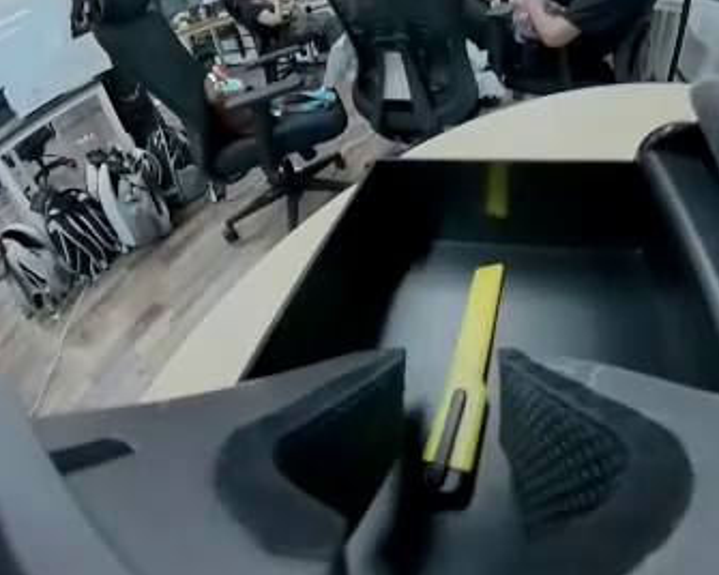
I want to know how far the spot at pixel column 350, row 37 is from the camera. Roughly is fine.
900 mm.
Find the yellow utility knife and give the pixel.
column 471, row 335
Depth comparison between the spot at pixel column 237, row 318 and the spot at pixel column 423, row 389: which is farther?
The spot at pixel column 237, row 318.
